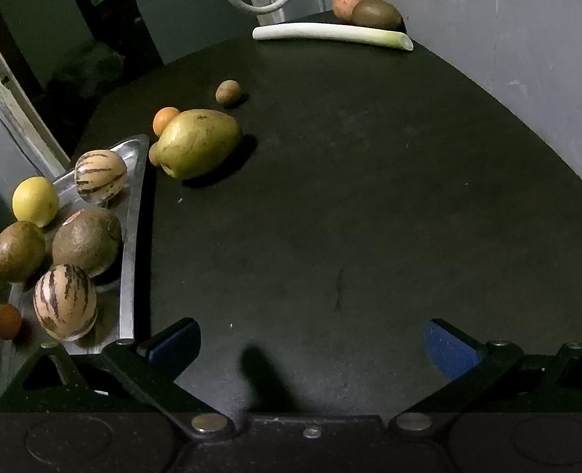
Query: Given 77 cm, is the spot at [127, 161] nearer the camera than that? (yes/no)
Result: Yes.
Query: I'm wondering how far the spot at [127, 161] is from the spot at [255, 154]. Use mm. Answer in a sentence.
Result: Taking depth into account, the spot at [255, 154] and the spot at [127, 161] are 162 mm apart.
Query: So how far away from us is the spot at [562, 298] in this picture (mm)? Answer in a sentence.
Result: The spot at [562, 298] lies at roughly 152 mm from the camera.
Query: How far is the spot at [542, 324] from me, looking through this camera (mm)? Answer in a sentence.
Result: Seen from the camera, the spot at [542, 324] lies at a depth of 148 mm.
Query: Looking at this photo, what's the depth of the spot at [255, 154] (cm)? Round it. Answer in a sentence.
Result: Along the camera's viewing axis, the spot at [255, 154] is 30 cm out.
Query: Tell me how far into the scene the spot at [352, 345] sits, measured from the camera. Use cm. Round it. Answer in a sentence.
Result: The spot at [352, 345] lies at roughly 17 cm from the camera.
